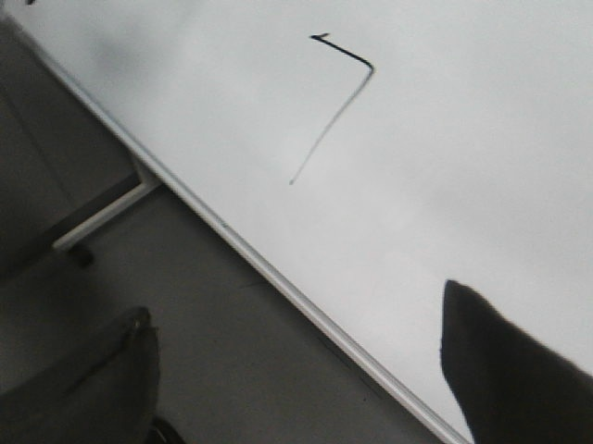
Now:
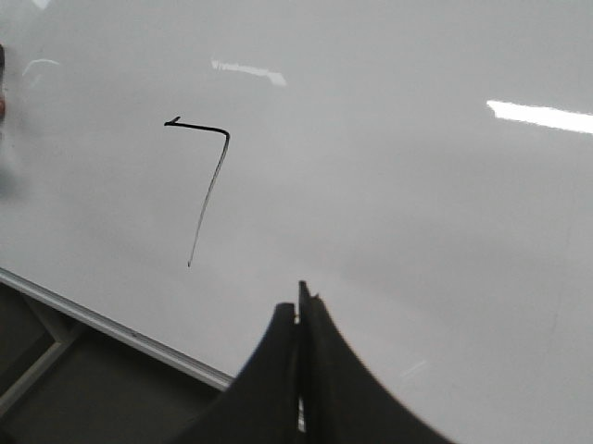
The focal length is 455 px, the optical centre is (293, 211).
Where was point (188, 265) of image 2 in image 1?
[290, 183]
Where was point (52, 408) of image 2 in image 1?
[127, 237]
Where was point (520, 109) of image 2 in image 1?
out of view
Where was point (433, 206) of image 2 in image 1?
[569, 220]
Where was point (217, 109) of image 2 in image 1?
[370, 38]
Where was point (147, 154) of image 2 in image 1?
[283, 62]
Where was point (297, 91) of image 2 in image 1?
[467, 46]
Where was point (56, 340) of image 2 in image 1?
[142, 182]
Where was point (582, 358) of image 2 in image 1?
out of view
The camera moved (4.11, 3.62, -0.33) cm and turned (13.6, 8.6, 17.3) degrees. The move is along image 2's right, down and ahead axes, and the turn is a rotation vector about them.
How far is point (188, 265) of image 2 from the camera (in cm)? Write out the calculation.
In image 1: (290, 183)
Lens distortion: small
With the camera's turn undone = (290, 183) rotated by (-13.6, -8.6, -17.3) degrees = (229, 304)
Parallax in x = 229 - 188 = 41 px
Pixels from centre = 229 - 293 = -64 px
Depth = (focal length * move right - pixels from centre * move ahead) / parallax = (455 * 4.11 - (-64) * (-0.33)) / 41 = (1870.05 - 21.12) / 41 = 1848.93 / 41 = 45.1 cm
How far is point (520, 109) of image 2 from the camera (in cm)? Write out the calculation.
In image 1: out of view, so can't triangulate
Estimated depth ≈ 30.0 cm
